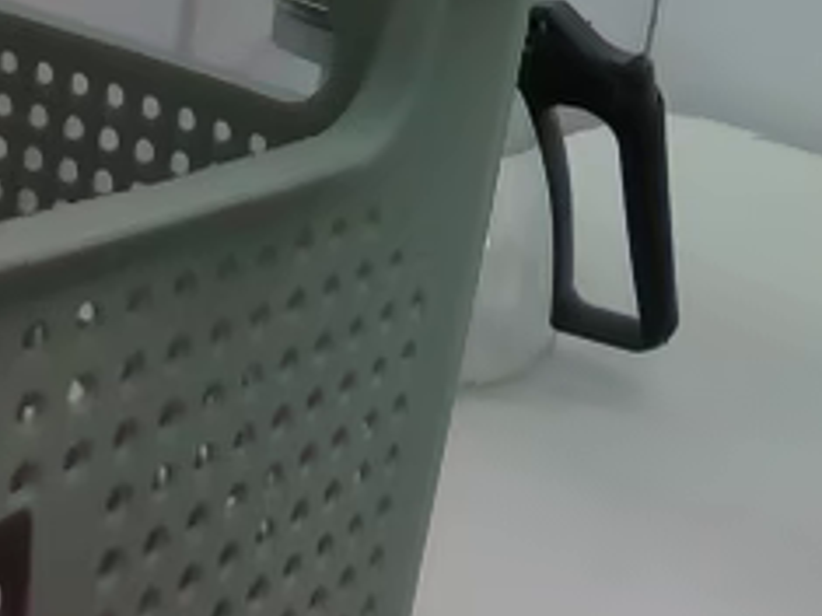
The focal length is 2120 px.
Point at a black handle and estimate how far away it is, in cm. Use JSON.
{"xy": [571, 64], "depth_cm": 63.9}
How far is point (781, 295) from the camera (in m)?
0.805
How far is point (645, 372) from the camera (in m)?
0.703
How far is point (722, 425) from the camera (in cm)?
67.1
